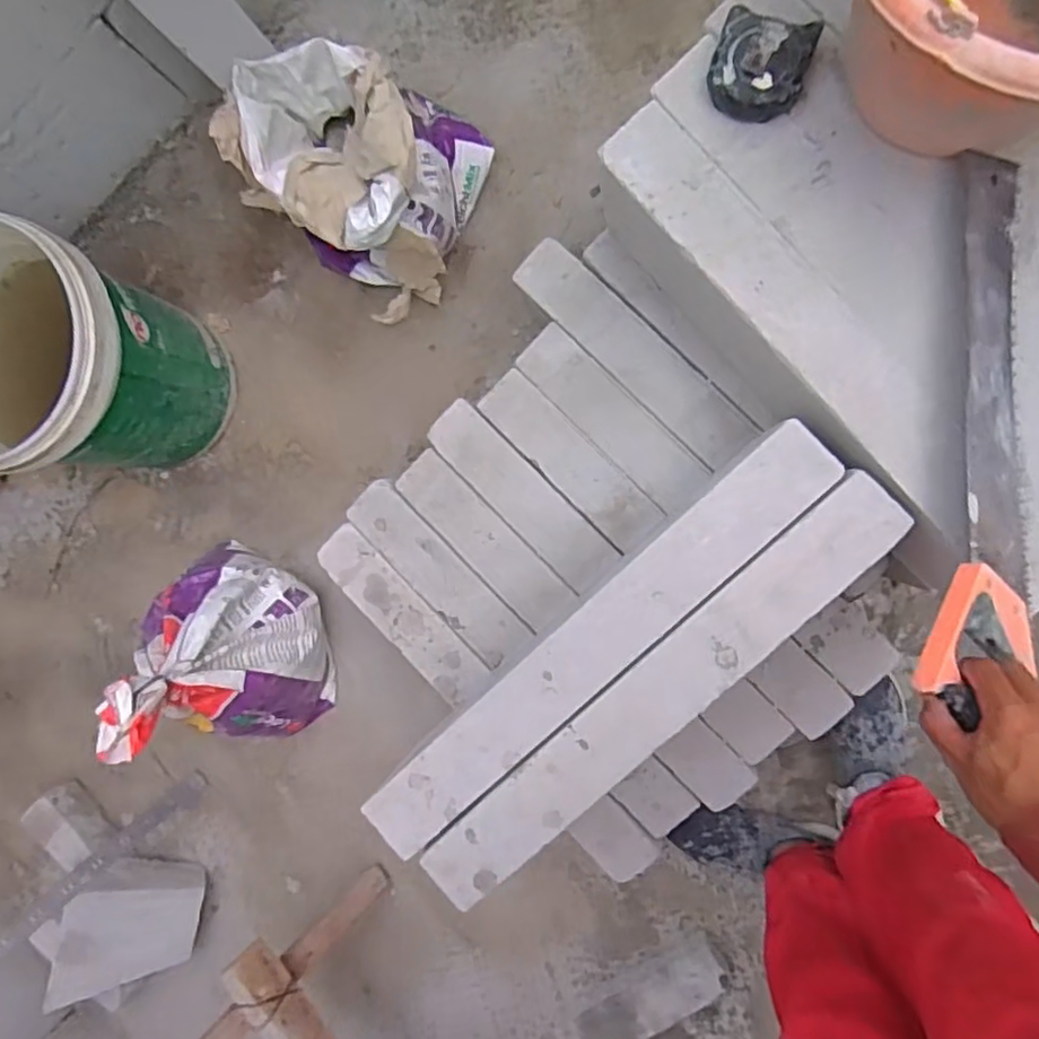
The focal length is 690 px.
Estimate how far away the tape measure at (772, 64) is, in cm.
62.6
